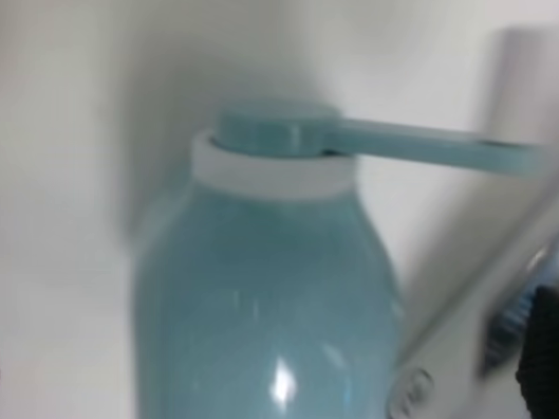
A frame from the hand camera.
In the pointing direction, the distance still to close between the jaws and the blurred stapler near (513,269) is 6.9 centimetres.
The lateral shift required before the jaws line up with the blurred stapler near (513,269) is 7.9 centimetres to the right.
